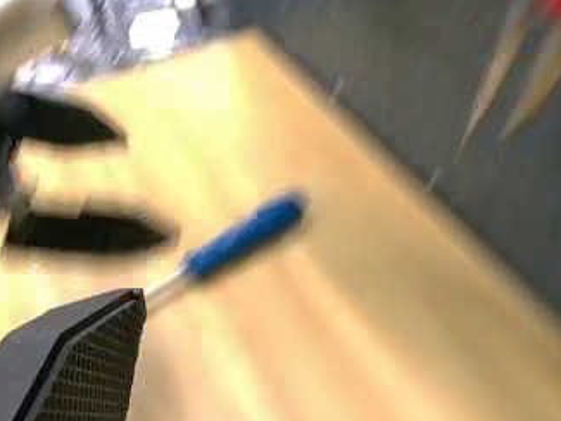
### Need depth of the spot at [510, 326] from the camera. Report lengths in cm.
35.6 cm

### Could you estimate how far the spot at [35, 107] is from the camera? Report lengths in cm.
27.8 cm

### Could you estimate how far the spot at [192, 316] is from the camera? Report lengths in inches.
14.4 in

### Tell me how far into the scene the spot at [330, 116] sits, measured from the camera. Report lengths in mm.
500 mm

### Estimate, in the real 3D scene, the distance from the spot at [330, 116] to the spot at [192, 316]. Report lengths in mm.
203 mm

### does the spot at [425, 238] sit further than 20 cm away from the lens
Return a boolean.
True

